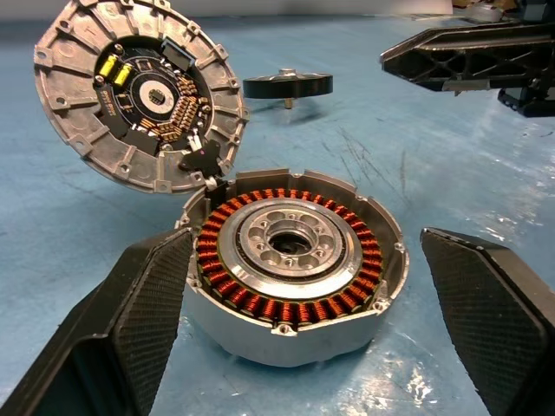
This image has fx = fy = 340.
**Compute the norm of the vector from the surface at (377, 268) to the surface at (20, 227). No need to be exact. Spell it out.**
eighteen centimetres

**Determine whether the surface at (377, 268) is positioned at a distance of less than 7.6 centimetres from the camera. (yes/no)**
no

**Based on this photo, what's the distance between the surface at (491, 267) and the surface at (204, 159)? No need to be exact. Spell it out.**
twelve centimetres

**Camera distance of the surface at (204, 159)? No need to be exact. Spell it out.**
sixteen centimetres

